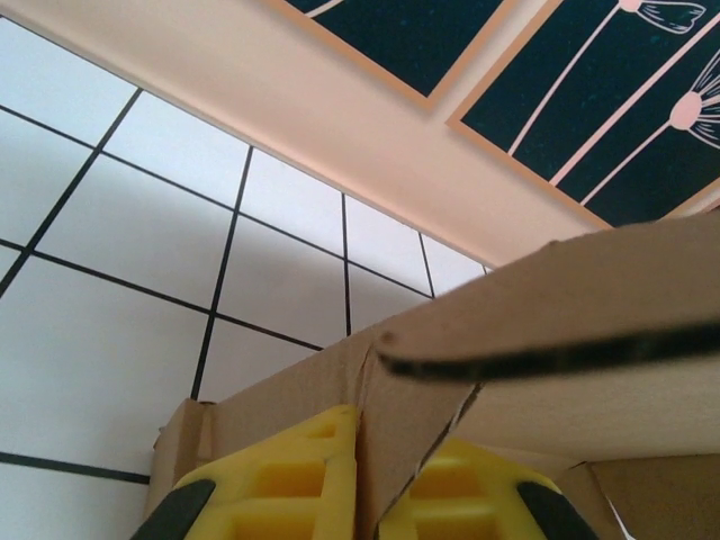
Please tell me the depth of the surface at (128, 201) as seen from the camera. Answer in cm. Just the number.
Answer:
28.6
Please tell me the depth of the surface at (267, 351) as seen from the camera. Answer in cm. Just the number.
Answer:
27.6
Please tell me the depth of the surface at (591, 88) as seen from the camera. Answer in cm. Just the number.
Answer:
42.9
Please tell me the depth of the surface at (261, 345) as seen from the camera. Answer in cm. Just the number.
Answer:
27.6
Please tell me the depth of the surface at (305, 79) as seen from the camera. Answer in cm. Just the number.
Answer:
40.7
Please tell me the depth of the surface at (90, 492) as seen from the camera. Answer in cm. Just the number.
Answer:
18.1
